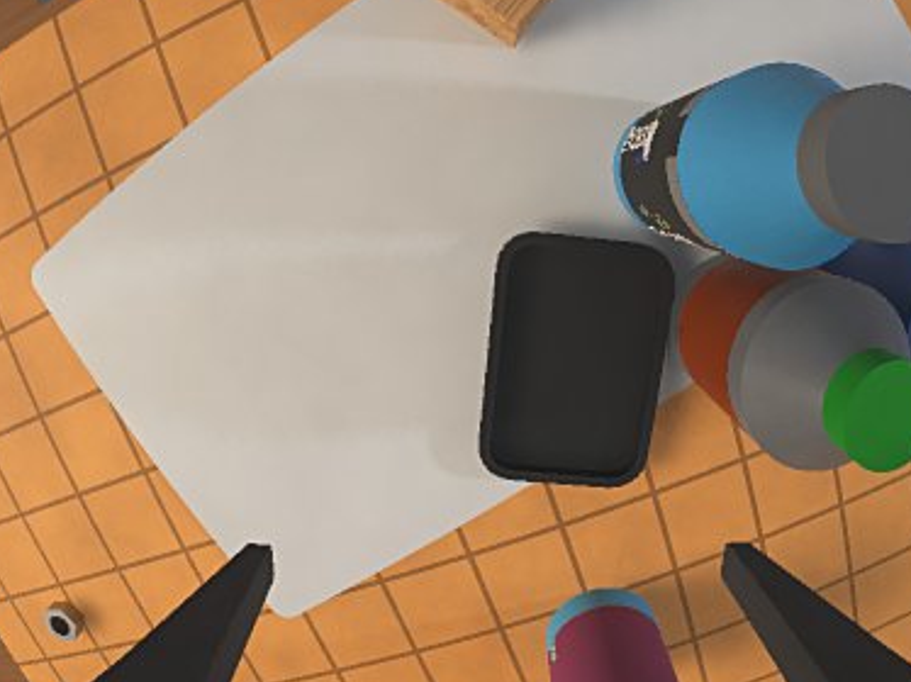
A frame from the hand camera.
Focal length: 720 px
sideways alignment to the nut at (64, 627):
Left: 219 mm.
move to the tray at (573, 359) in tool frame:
Right: 37 mm, then up: 17 mm, then forward: 130 mm.
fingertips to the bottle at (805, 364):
97 mm.
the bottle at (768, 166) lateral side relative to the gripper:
Right.
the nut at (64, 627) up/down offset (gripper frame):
Down: 137 mm.
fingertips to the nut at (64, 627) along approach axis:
143 mm.
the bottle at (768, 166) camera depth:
136 mm.
